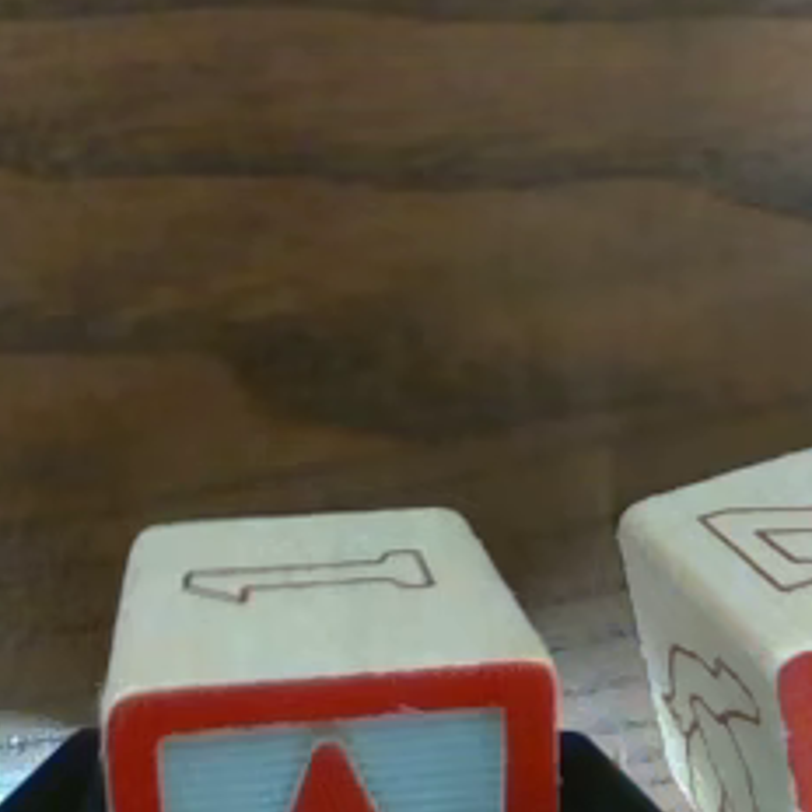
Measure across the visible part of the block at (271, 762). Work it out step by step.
Actual size ≈ 2.9 cm
Opposite edges: (107, 764), (555, 760)
Apparent size = √((555 − 107)² + (764 − 760)²) = 448 px
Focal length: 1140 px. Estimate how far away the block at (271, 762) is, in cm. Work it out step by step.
Depth = focal length × actual size ÷ apparent size = 1140 × 2.9 ÷ 448 = 7.4 cm
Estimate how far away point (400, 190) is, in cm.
9.5
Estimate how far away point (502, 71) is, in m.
0.093
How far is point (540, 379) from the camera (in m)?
0.100
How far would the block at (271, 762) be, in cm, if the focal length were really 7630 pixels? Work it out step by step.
Depth = focal length × actual size ÷ apparent size = 7630 × 2.9 ÷ 448 = 49.4 cm
